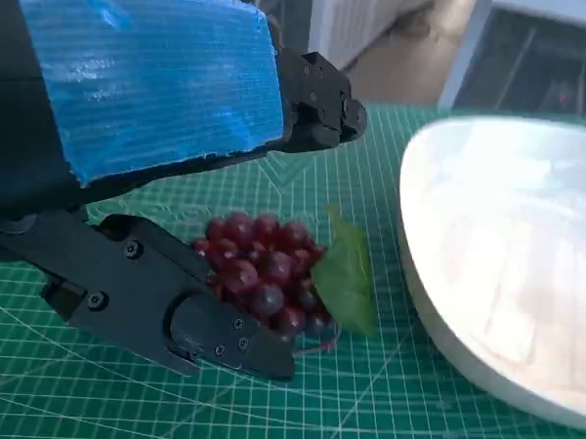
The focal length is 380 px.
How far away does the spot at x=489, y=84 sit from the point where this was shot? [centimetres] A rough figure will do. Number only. 153
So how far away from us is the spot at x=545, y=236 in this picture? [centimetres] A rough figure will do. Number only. 30
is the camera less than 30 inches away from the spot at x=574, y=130 Yes.
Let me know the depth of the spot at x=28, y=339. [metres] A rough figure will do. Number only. 0.21
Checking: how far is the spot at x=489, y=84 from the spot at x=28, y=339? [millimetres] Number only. 1730
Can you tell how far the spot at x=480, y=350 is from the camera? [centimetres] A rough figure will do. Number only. 18
